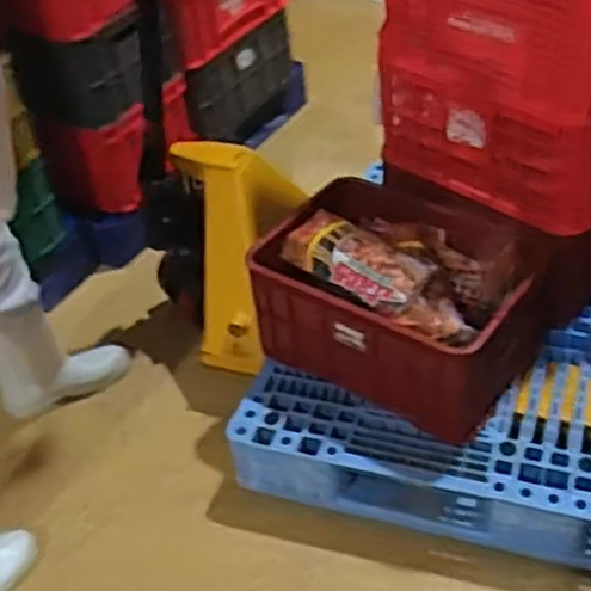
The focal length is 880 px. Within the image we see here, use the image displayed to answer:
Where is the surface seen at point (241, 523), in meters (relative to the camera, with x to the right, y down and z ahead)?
(-0.102, 0.437, 1.723)

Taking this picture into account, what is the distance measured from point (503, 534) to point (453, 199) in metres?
0.644

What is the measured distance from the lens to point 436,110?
5.521ft

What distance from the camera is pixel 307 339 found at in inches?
66.53

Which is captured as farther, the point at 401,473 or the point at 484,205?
the point at 484,205

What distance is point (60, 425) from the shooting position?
1926 mm

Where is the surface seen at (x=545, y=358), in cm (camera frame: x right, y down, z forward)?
(49.1, 12.5, 171.3)

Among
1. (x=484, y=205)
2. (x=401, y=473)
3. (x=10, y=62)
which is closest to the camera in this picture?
(x=401, y=473)

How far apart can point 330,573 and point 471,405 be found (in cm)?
40.0

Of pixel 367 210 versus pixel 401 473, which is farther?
pixel 367 210

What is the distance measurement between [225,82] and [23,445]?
114.9cm

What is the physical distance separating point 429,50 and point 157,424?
3.148 feet

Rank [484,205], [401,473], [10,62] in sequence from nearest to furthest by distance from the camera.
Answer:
[401,473], [484,205], [10,62]

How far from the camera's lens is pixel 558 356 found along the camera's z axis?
1.713 meters

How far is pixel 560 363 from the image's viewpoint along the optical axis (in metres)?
1.702

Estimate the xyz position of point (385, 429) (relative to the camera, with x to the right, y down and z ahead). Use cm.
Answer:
(16.7, 24.8, 163.7)

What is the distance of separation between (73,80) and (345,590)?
1283 mm

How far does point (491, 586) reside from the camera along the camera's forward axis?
60.89 inches

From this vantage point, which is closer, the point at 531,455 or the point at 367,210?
the point at 531,455

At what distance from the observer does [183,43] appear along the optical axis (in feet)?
7.637

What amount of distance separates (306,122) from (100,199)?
867 millimetres

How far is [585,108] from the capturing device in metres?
1.455

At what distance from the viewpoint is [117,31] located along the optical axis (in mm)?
2074
